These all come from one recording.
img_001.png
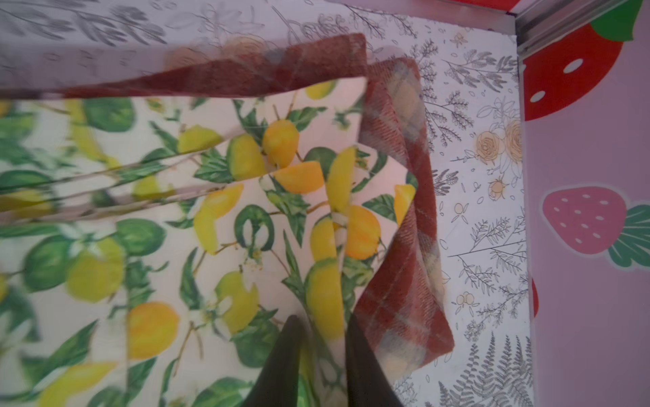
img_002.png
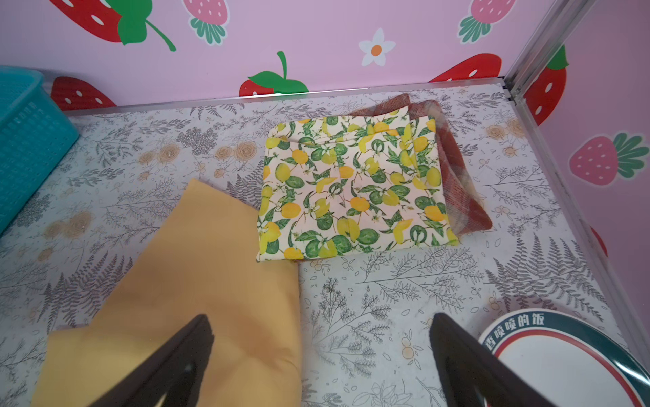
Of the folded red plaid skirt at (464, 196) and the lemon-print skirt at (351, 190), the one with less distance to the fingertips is the lemon-print skirt.
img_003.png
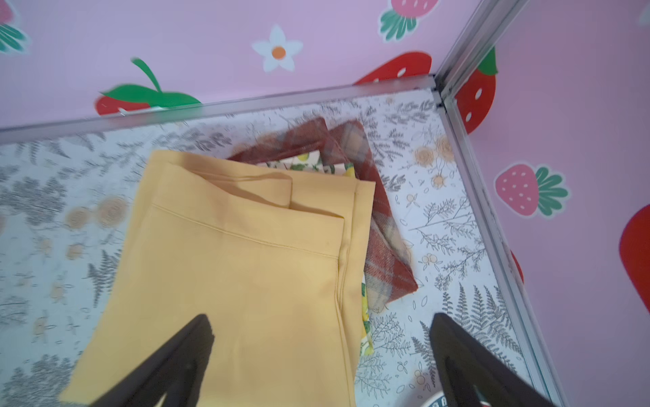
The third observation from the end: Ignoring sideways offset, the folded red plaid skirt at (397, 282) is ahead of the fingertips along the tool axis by 4.7 cm.
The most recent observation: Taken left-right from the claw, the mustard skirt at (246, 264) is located 7.1 cm to the left.
